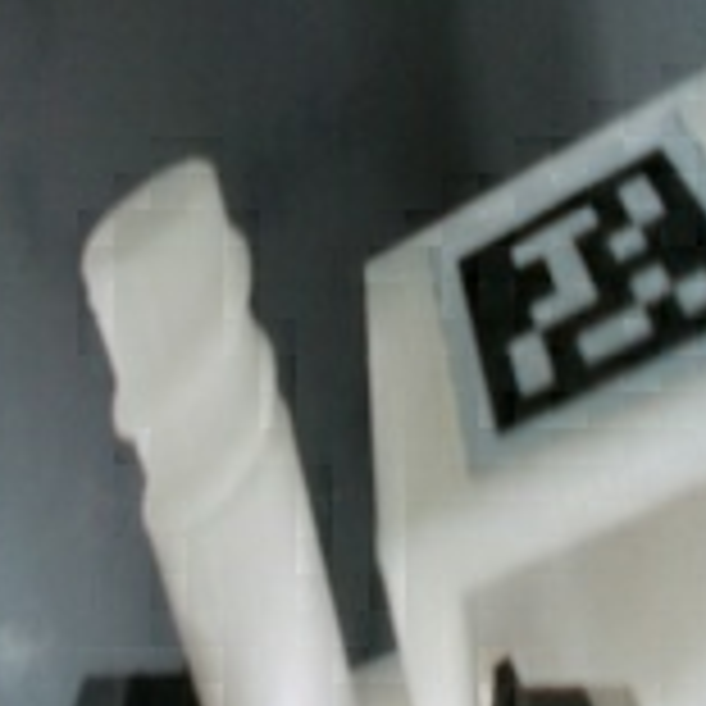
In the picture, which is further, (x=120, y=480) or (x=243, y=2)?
(x=120, y=480)

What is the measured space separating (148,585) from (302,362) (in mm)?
45

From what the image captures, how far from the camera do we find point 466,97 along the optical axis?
0.13m

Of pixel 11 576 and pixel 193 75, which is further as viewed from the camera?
pixel 11 576

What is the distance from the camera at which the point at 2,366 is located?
0.14 meters

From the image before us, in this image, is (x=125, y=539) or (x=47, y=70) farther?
(x=125, y=539)

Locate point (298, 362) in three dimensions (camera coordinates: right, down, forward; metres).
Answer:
(-0.011, 0.001, 0.141)

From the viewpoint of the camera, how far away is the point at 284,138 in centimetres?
13.0

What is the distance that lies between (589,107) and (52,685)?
13.0 cm

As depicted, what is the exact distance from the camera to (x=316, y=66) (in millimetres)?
127

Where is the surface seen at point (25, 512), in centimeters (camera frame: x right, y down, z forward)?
(-6.8, 1.9, 14.6)

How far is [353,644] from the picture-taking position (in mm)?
157

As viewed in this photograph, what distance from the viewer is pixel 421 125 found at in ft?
0.43

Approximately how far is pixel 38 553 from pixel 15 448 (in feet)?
0.05

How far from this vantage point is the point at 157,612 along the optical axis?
0.15 m

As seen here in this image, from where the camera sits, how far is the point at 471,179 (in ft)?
0.44

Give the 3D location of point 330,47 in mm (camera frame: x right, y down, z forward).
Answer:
(-4, -30, 126)

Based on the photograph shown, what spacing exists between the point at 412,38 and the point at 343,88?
13 mm

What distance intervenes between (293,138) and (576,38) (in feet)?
0.16

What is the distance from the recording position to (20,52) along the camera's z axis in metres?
0.12
